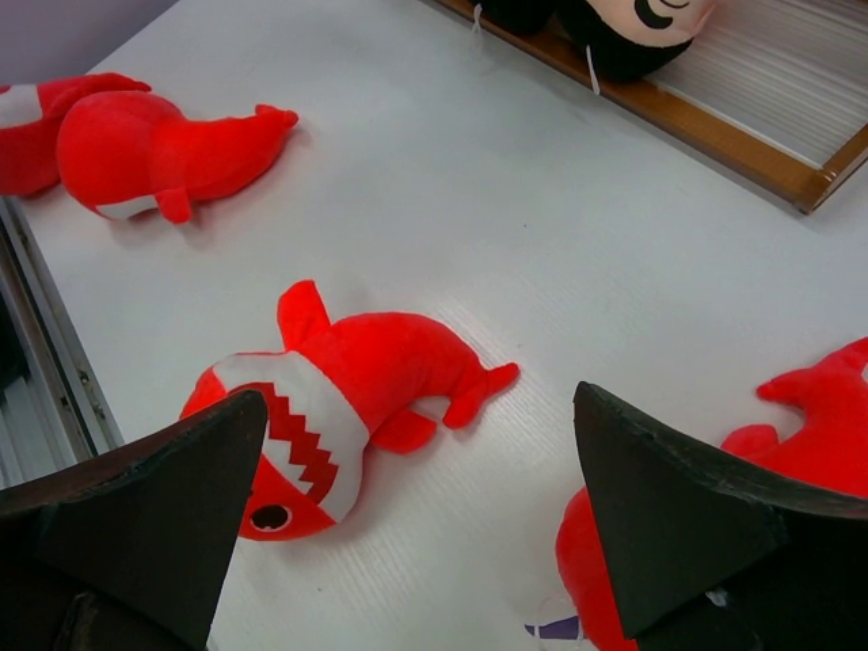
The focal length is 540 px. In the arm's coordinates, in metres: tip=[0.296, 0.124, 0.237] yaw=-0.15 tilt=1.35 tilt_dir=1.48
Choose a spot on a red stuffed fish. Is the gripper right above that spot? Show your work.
Red stuffed fish: at (133, 156)
Where the gripper would land: (510, 511)
Gap right in the image: about -0.295 m
Gap up in the image: about 0.292 m
Image right, in the arm's axes = (cos(yaw), sin(yaw)) = (cos(-0.15), sin(-0.15)) = (0.989, -0.149)
Image up, in the arm's axes = (-sin(yaw), cos(yaw)) = (0.149, 0.989)
Move = gap right * image right + gap up * image up = -0.295 * (0.989, -0.149) + 0.292 * (0.149, 0.989) = (-0.248, 0.333) m
Goal = tip + move = (0.296, 0.124) + (-0.248, 0.333) = (0.048, 0.457) m
Length of the move = sqrt((-0.248)^2 + 0.333^2) = 0.415 m
Lined up (within 0.02 m)? 0.415 >= 0.02, so no
